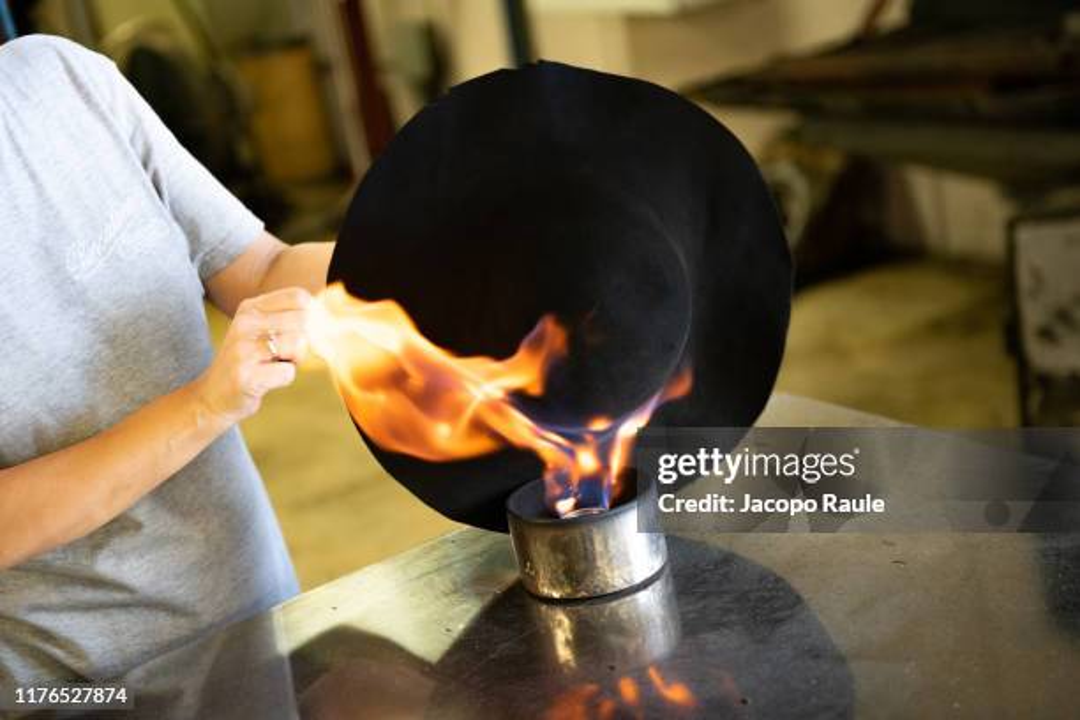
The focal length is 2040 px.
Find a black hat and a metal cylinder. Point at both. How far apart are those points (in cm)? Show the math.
Black hat: at (576, 256), depth ~ 159.3 cm
Metal cylinder: at (583, 547), depth ~ 159.6 cm
Offset across the image ~ 22.8 cm
Depth offset = 159.6 - 159.3 = 0.3 cm
Total distance = sqrt(offset across the image**2 + depth offset**2) = sqrt(22.8**2 + 0.3**2) = 22.8 cm
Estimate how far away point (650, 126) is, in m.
1.622
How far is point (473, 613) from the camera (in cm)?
163.5
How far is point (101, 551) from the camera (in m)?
1.724
